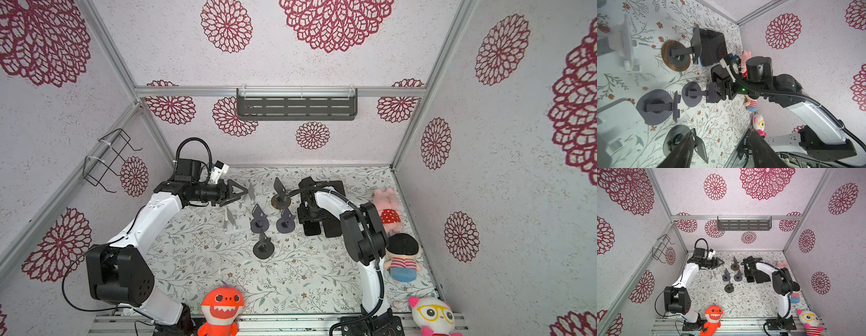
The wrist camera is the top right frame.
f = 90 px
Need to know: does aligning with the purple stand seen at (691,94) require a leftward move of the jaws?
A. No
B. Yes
B.
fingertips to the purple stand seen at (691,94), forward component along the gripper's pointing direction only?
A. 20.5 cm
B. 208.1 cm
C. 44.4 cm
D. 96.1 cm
A.
